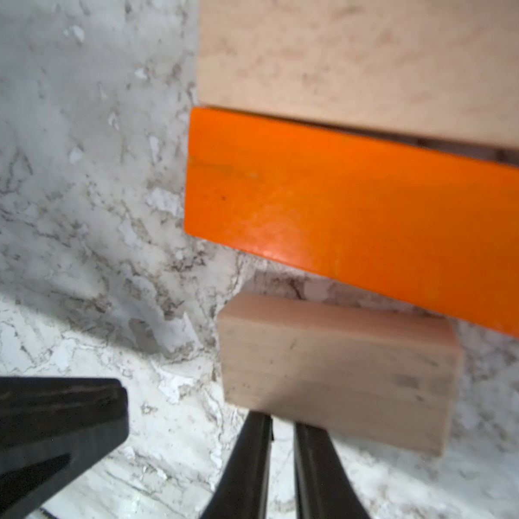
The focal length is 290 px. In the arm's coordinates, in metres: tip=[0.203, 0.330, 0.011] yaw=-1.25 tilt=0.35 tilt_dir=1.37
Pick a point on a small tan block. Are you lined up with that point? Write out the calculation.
Small tan block: at (337, 373)
Where the gripper would land: (281, 412)
Error right in the image ≈ 0.018 m
Error up in the image ≈ 0.030 m
Image right, in the arm's axes = (cos(yaw), sin(yaw)) = (cos(-1.25), sin(-1.25)) = (0.315, -0.949)
Image up, in the arm's axes = (-sin(yaw), cos(yaw)) = (0.949, 0.315)
Move = error right × image right + error up × image up = 0.018 × (0.315, -0.949) + 0.030 × (0.949, 0.315) = (0.034, -0.008) m
New position = tip + move = (0.203, 0.330) + (0.034, -0.008) = (0.237, 0.322) m
Distance to move = √(0.034² + (-0.008)²) = 0.035 m
Lined up (within 0.02 m)? 0.035 ≥ 0.02, so no
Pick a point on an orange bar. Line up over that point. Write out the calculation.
Orange bar: at (396, 234)
Where the gripper would land: (281, 412)
Error right in the image ≈ 0.027 m
Error up in the image ≈ 0.064 m
Image right, in the arm's axes = (cos(yaw), sin(yaw)) = (cos(-1.25), sin(-1.25)) = (0.315, -0.949)
Image up, in the arm's axes = (-sin(yaw), cos(yaw)) = (0.949, 0.315)
Move = error right × image right + error up × image up = 0.027 × (0.315, -0.949) + 0.064 × (0.949, 0.315) = (0.069, -0.005) m
New position = tip + move = (0.203, 0.330) + (0.069, -0.005) = (0.272, 0.325) m
Distance to move = √(0.069² + (-0.005)²) = 0.069 m
Lined up already (within 0.02 m)? 0.069 ≥ 0.02, so no
